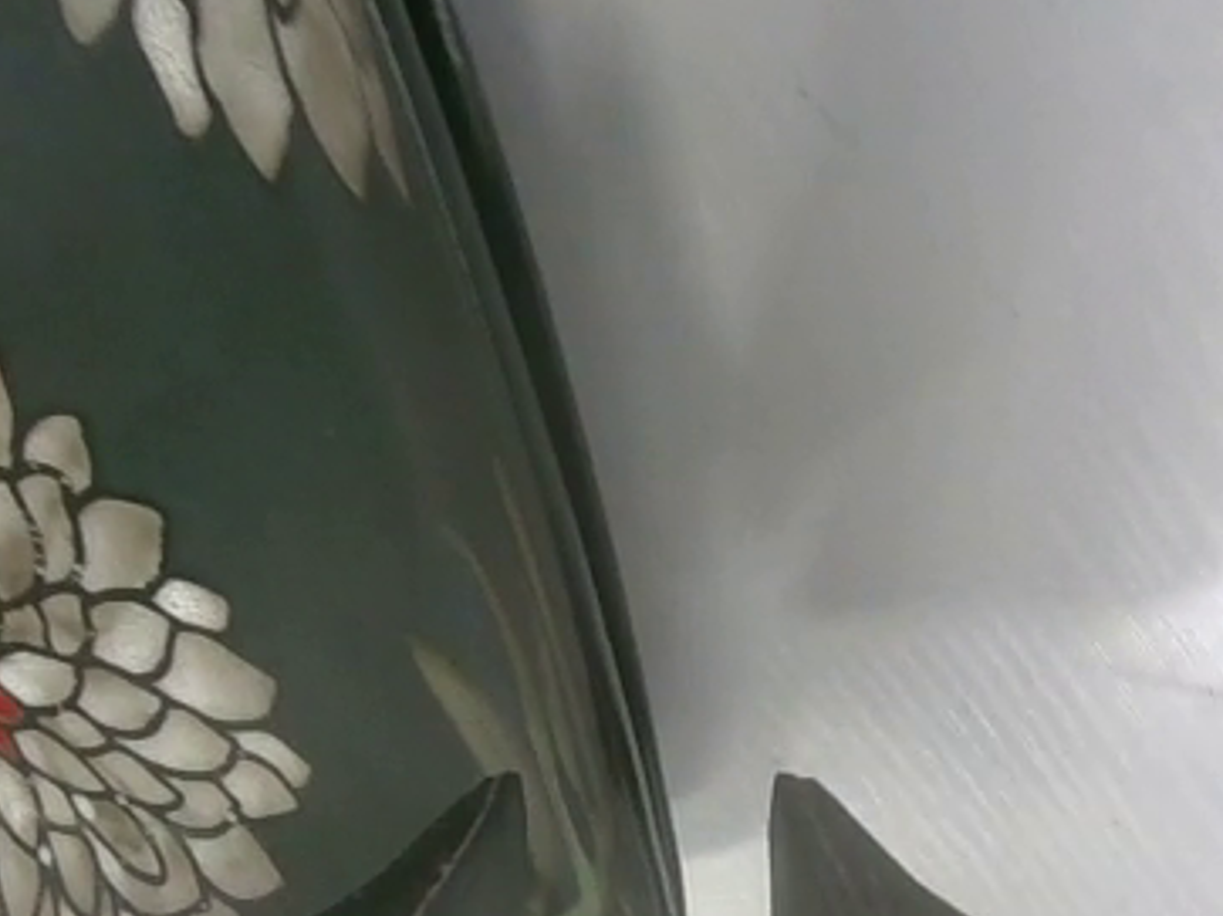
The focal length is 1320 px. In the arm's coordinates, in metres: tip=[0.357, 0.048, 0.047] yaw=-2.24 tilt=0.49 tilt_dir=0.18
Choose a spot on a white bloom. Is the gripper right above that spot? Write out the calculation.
White bloom: at (5, 762)
Spot straight below the gripper: (738, 662)
Error right in the image ≈ -0.133 m
Error up in the image ≈ -0.045 m
Image right, in the arm's axes = (cos(yaw), sin(yaw)) = (cos(-2.24), sin(-2.24)) = (-0.620, -0.784)
Image up, in the arm's axes = (-sin(yaw), cos(yaw)) = (0.784, -0.620)
Move = error right × image right + error up × image up = -0.133 × (-0.620, -0.784) + (-0.045) × (0.784, -0.620) = (0.047, 0.132) m
Goal = tip + move = (0.357, 0.048) + (0.047, 0.132) = (0.404, 0.180) m
Length of the move = √(0.047² + 0.132²) = 0.140 m
Lined up (within 0.02 m)? 0.140 ≥ 0.02, so no
